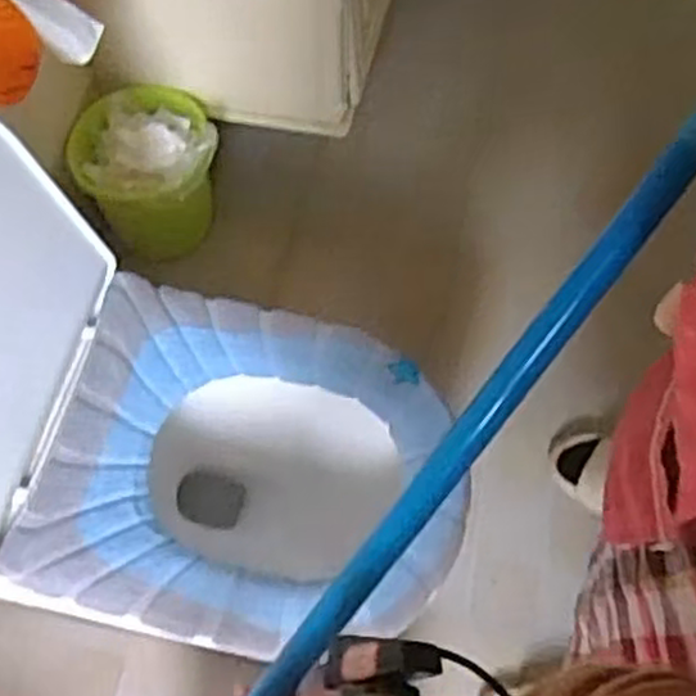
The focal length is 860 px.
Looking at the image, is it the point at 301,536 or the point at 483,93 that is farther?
the point at 483,93

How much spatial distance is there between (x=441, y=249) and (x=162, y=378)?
3.799 feet

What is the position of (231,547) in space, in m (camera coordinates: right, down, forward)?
(-0.159, 0.261, 1.206)

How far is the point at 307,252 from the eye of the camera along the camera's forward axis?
197.1 centimetres

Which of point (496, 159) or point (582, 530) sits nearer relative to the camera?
point (582, 530)

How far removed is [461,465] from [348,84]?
99.9 cm

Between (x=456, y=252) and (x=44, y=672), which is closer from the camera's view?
(x=44, y=672)

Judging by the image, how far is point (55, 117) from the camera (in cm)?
145.3

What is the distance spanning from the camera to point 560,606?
1.359m

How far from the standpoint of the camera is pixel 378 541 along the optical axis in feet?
2.064

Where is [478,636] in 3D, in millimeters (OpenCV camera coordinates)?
(181, 400, 1327)

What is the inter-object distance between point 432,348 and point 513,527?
0.896 m

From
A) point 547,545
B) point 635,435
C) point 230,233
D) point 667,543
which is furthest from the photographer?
point 230,233

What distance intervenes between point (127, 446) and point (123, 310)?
162 millimetres

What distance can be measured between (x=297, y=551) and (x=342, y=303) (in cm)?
95.6

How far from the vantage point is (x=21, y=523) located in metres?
0.935

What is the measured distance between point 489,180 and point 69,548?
1.404 metres

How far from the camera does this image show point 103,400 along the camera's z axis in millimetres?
1007

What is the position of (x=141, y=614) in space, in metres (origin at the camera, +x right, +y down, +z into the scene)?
(-0.214, 0.268, 0.927)

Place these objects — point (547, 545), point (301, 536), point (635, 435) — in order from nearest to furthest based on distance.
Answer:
point (635, 435) < point (301, 536) < point (547, 545)

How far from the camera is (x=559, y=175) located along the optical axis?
2108 mm

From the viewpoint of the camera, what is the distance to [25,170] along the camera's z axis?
2.829ft

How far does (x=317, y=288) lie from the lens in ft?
6.693
